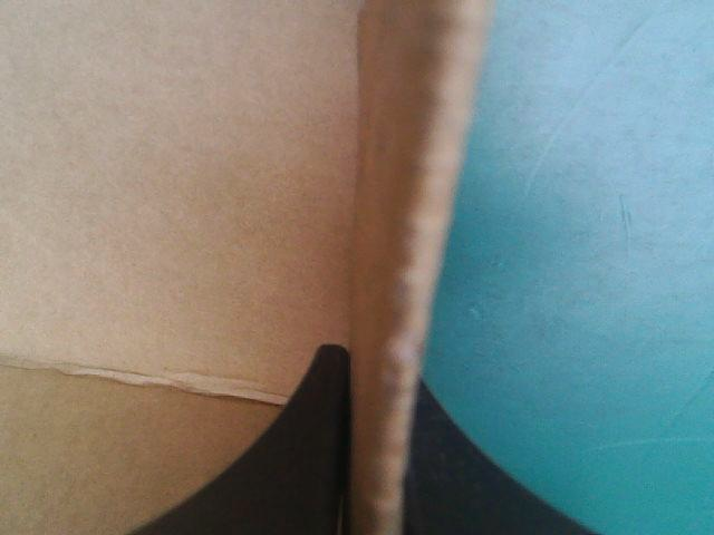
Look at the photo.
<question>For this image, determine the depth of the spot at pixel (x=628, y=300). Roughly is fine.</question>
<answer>16 centimeters</answer>
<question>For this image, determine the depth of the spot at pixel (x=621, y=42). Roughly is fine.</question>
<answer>14 centimeters</answer>
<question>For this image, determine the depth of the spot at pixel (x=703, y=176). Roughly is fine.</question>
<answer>14 centimeters</answer>
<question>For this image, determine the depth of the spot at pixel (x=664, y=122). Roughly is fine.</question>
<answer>14 centimeters</answer>
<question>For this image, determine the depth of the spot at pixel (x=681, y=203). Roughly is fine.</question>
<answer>15 centimeters</answer>
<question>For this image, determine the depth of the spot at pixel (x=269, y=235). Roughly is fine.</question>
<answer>16 centimeters</answer>
